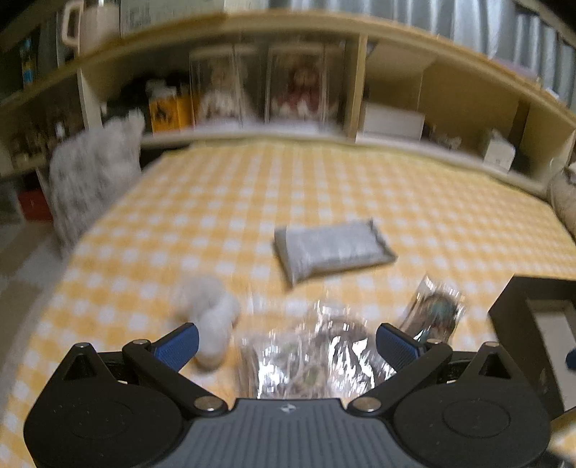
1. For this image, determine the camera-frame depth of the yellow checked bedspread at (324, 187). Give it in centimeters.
42.3 centimeters
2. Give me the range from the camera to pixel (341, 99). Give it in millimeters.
555 millimeters
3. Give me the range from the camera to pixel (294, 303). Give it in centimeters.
26.9 centimeters
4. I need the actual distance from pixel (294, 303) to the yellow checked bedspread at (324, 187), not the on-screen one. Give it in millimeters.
230 millimeters
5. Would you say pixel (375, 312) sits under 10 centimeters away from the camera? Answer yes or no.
no
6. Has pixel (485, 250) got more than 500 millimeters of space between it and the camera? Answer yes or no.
no
